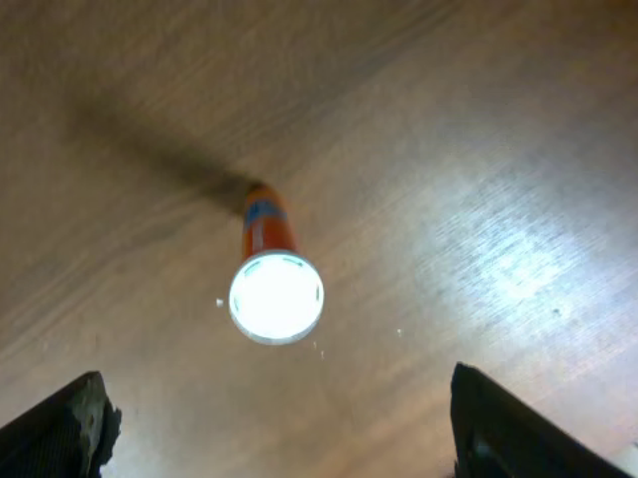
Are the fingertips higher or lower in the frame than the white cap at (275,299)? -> lower
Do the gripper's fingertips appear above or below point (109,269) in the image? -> below
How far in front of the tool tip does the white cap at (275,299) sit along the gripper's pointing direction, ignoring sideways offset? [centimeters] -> 6 centimeters
